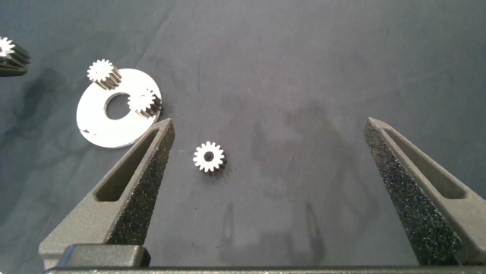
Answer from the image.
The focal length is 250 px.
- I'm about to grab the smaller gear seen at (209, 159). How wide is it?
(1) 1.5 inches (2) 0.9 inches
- (1) 1.5 inches
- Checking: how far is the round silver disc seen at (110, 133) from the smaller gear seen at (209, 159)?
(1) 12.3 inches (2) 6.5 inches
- (2) 6.5 inches
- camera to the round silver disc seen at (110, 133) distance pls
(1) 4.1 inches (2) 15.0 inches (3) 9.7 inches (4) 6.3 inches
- (2) 15.0 inches
